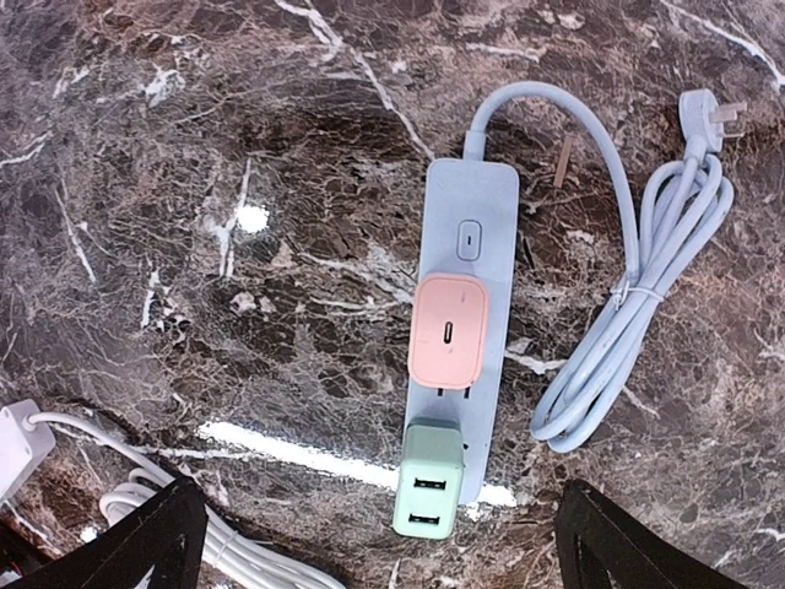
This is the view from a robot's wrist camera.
With image rows numbered from the top starting at zero, is the row number of the pink charger smaller than that of the green adapter?

Yes

If objects were handed over in order from the top of the image to the bottom, which of the green adapter or the pink charger would be handed over last?

The green adapter

